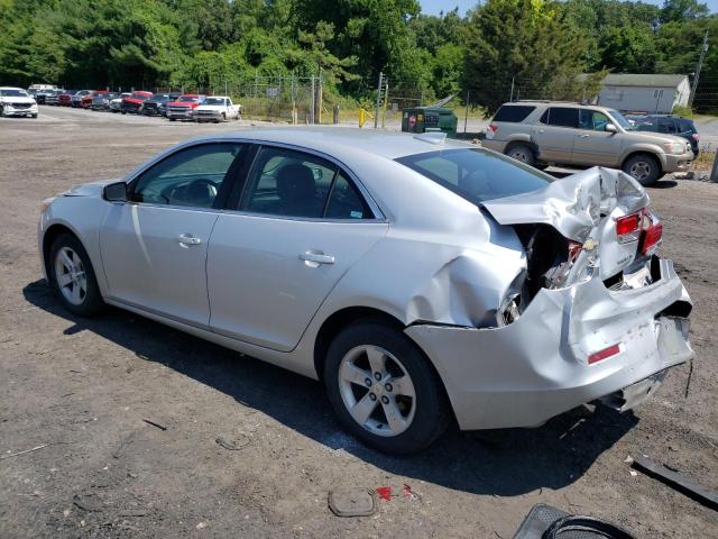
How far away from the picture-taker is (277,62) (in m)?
58.7

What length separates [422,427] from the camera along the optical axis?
302cm

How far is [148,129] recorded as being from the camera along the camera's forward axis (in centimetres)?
3105

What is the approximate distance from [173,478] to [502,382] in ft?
5.46

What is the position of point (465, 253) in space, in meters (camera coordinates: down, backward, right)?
(-0.08, -2.85, 0.50)

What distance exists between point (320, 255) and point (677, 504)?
6.97 ft

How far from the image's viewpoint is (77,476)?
118 inches

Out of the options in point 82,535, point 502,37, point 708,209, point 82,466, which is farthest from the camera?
point 502,37

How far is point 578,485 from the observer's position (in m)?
3.02

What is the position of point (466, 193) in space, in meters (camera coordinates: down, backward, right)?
(-0.40, -3.19, 0.56)

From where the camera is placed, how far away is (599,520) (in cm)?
256

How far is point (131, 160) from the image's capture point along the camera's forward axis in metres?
16.2

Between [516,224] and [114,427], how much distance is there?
246cm

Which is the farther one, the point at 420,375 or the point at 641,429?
the point at 641,429

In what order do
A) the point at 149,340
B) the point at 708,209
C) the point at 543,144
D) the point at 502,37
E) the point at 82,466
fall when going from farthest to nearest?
the point at 502,37 > the point at 543,144 > the point at 708,209 > the point at 149,340 > the point at 82,466

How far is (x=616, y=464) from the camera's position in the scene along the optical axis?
10.5ft

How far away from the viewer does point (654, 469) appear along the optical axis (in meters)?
3.12

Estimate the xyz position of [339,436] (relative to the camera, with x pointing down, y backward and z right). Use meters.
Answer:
(0.94, -3.42, -0.11)

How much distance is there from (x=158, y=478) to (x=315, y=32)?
6700 cm

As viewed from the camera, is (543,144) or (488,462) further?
(543,144)

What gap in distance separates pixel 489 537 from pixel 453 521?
17cm

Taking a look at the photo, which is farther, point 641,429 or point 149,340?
point 149,340

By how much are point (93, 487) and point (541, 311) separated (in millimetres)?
2260
